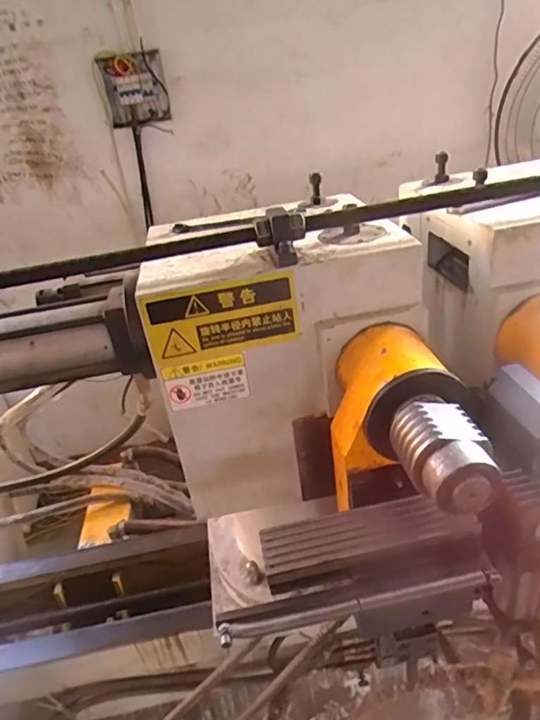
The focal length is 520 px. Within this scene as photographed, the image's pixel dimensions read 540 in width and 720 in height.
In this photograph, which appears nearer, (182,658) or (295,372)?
(295,372)

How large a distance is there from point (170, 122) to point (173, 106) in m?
0.050

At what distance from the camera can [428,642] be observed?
27.09 inches

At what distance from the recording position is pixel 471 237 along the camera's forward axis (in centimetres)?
73.8

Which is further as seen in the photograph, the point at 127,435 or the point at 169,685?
the point at 169,685

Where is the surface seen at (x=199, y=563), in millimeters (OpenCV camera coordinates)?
(-164, 471, 1191)

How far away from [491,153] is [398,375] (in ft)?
5.277

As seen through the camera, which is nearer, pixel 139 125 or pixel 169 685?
pixel 169 685

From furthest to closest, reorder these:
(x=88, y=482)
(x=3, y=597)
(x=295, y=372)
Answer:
(x=88, y=482) > (x=3, y=597) > (x=295, y=372)

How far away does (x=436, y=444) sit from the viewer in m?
0.512

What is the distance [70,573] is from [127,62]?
1403 mm

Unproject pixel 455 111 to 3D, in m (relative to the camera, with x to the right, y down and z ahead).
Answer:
(0.638, -0.853, 1.771)

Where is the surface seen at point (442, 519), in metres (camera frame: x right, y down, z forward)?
(0.199, 0.185, 0.597)

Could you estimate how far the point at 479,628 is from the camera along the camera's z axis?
3.760 feet

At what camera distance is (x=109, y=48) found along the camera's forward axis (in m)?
1.512

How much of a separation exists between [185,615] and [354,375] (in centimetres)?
70.0

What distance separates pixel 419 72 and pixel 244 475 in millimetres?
1550

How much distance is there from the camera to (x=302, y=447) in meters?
0.798

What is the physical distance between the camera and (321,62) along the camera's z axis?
1710 mm

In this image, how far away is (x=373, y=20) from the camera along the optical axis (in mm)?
1669

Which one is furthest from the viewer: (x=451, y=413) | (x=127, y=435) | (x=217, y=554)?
(x=217, y=554)

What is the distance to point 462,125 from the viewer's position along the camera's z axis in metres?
1.795

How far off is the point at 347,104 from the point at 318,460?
1416 millimetres
